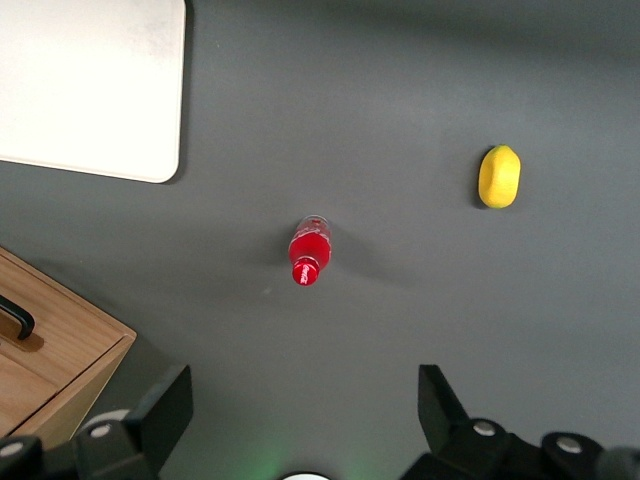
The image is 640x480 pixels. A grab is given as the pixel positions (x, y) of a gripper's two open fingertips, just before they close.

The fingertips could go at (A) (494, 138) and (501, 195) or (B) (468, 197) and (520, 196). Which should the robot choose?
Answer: B

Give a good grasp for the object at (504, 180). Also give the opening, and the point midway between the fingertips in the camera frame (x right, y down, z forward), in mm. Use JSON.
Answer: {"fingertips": [[484, 207], [513, 147]], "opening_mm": 90, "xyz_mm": [246, -89, 543]}

